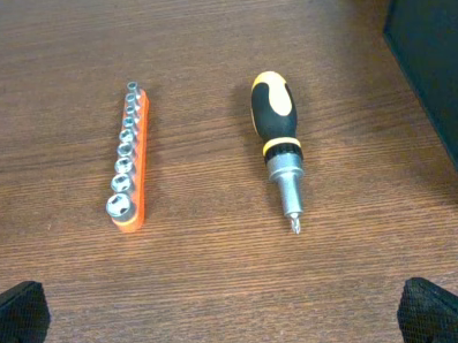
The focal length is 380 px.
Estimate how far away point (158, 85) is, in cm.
31.6
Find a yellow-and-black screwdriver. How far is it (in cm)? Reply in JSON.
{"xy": [272, 103], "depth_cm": 24.8}
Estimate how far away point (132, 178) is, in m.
0.242
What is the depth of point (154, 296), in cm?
21.5
